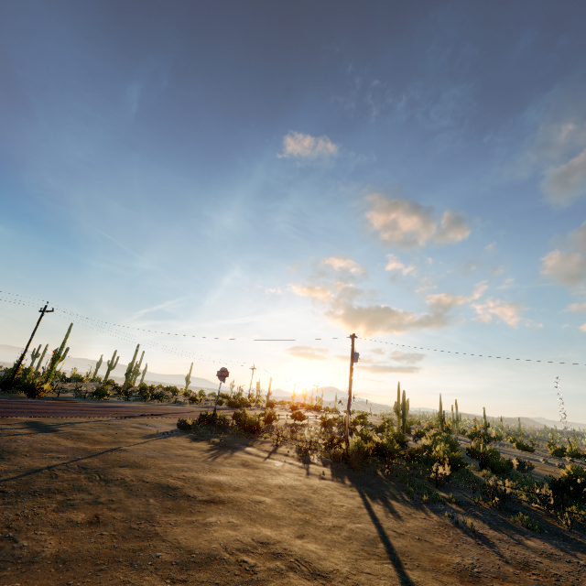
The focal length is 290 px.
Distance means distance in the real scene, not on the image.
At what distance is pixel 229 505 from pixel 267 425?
22.3 meters

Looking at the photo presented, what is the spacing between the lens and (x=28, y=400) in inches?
930

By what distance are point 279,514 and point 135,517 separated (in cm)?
399

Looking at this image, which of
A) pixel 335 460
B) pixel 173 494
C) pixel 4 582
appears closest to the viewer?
pixel 4 582

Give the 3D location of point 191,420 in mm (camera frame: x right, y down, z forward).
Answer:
(-8536, 10776, 24719)

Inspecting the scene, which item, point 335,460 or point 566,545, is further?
point 335,460

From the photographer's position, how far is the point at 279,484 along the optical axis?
457 inches

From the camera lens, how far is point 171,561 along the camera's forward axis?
227 inches

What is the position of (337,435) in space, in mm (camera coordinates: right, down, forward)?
(5044, 16173, 33281)

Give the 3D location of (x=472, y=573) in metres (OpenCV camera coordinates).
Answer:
(4.33, 6.79, 7.09)

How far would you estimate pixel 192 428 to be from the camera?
21.5 m

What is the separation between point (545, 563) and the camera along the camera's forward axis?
27.3 feet

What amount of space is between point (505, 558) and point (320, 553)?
227 inches

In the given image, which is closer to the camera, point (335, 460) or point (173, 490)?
point (173, 490)

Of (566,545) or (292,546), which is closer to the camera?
(292,546)

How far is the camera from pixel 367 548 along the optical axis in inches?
297

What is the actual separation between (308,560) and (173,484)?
5.34 metres

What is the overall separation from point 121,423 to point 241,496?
1352 centimetres

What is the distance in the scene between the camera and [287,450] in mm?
19453

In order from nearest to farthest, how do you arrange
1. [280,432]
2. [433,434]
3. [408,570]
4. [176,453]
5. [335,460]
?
[408,570], [176,453], [335,460], [280,432], [433,434]

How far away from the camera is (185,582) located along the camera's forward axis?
524cm

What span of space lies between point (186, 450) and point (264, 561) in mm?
10147

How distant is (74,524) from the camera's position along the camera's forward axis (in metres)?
6.60
